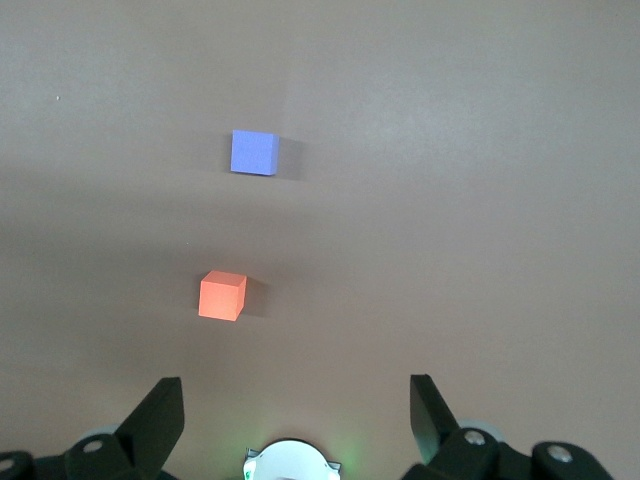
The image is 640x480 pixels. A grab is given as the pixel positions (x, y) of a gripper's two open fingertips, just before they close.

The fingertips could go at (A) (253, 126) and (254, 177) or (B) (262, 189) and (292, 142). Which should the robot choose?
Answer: A

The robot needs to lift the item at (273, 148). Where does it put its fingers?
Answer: [[255, 177], [257, 126]]

